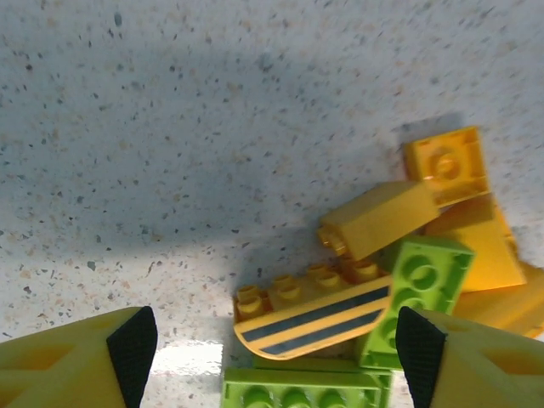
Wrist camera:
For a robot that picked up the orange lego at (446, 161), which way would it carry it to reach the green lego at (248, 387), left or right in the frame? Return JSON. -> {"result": "left"}
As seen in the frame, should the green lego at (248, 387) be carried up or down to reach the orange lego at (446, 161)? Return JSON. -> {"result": "up"}
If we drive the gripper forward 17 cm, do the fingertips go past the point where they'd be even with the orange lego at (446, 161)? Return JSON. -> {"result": true}
